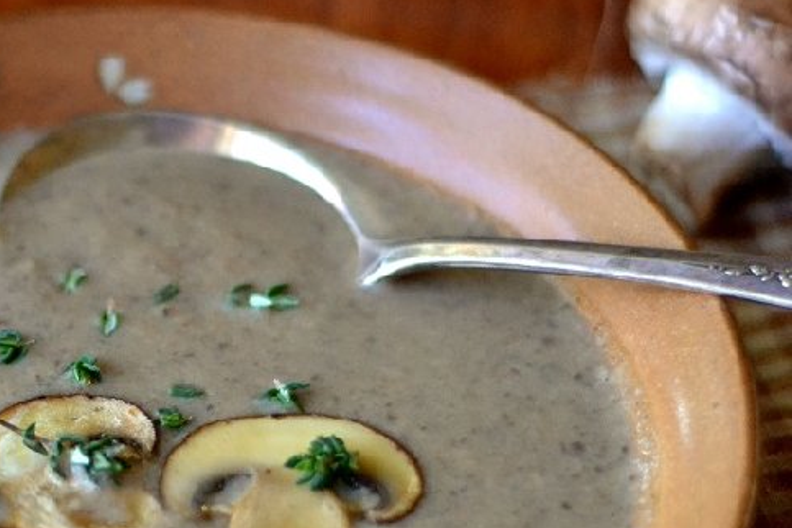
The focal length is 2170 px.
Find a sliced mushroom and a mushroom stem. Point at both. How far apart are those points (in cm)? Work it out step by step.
Sliced mushroom: at (279, 494), depth ≈ 30.9 cm
Mushroom stem: at (699, 143), depth ≈ 38.1 cm
Gap across the image ≈ 9.3 cm
Depth gap = 38.1 − 30.9 = 7.2 cm
Total distance = √(gap across the image² + depth gap²) = √(9.3² + 7.2²) = 11.8 cm
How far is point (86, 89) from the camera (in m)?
0.379
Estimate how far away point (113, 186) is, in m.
0.367
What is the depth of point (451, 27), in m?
0.425
